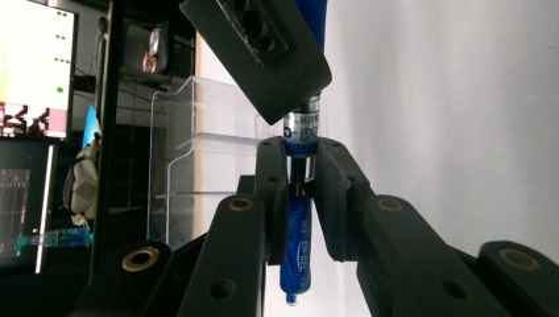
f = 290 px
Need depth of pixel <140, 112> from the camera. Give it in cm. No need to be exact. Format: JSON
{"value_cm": 192}
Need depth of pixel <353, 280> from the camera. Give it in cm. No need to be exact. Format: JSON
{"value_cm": 18}
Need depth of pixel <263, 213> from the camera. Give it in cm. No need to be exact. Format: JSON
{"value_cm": 7}
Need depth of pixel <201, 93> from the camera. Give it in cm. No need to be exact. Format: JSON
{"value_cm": 20}
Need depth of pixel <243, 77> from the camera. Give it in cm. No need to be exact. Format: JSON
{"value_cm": 8}
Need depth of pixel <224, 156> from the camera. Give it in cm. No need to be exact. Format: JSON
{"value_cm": 21}
